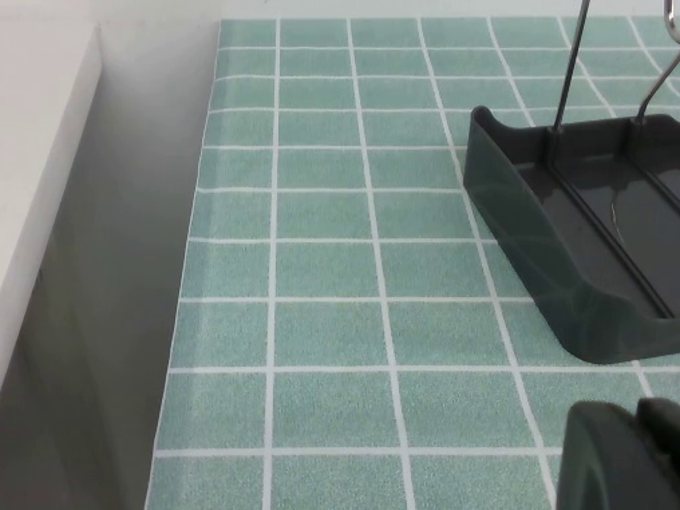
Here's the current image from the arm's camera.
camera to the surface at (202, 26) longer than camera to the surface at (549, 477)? yes
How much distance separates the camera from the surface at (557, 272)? 359 mm
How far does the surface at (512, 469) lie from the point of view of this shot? 309 mm
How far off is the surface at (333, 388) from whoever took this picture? 335 mm
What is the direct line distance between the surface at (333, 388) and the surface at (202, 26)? 355 mm
